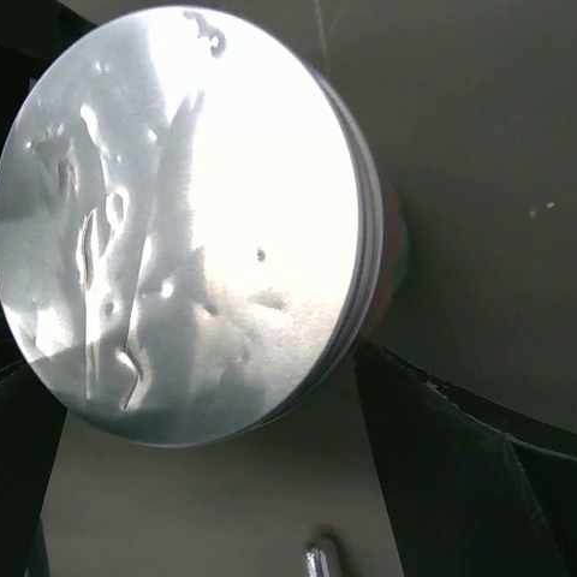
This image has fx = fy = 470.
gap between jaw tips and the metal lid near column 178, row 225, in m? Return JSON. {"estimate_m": 0.068}
